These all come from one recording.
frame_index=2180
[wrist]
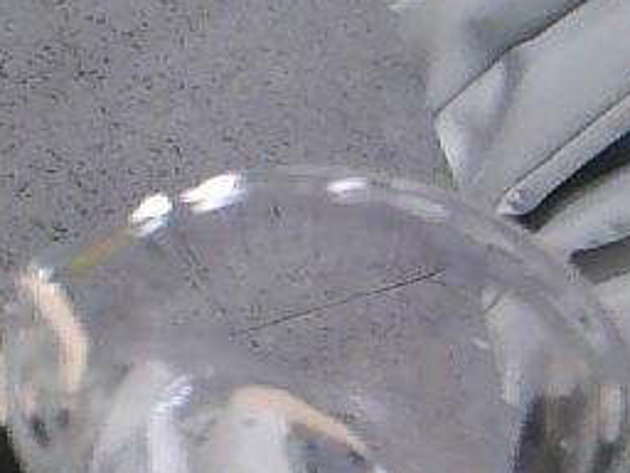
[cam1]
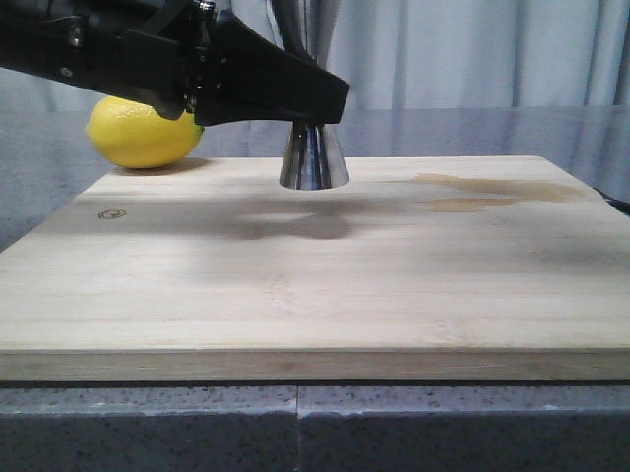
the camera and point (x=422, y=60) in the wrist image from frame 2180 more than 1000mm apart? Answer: No
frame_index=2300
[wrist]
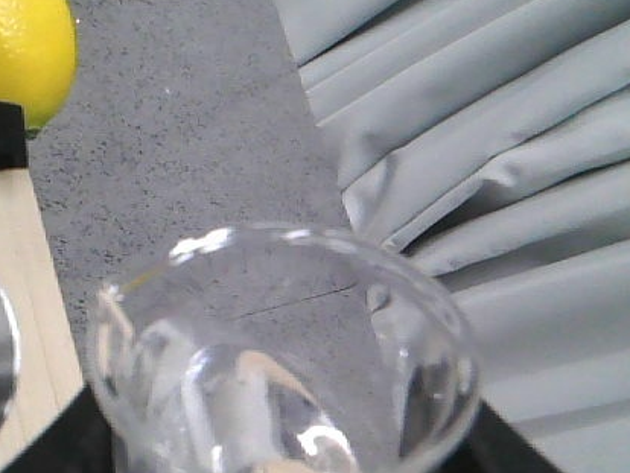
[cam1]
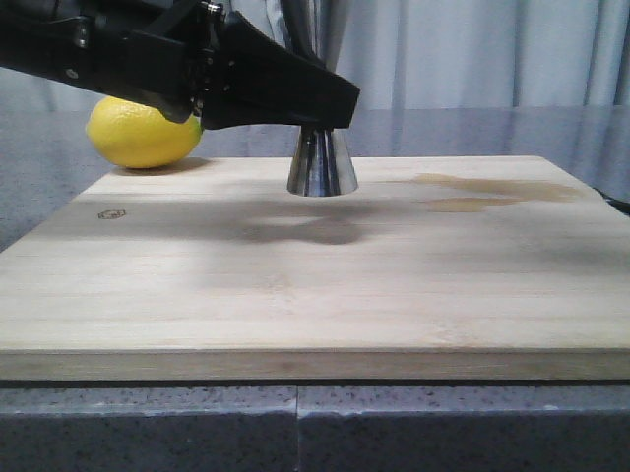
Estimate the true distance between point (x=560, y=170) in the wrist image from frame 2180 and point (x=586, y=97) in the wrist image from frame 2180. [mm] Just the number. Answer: 38
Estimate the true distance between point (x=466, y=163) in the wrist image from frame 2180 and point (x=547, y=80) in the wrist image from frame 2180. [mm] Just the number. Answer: 65
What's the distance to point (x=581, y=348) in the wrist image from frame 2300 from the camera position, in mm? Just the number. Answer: 571
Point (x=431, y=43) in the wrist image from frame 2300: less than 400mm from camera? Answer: No
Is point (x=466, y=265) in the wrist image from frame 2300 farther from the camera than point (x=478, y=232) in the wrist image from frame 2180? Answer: Yes
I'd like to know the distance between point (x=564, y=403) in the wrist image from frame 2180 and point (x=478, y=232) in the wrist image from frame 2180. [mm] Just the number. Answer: 17
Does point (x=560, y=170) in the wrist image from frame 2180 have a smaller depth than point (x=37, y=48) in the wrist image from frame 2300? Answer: No
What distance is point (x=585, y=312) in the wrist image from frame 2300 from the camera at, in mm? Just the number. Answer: 551
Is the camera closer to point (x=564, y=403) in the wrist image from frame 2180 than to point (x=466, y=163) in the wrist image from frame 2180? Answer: Yes
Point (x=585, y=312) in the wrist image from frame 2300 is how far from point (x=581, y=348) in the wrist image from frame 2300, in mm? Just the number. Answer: 36
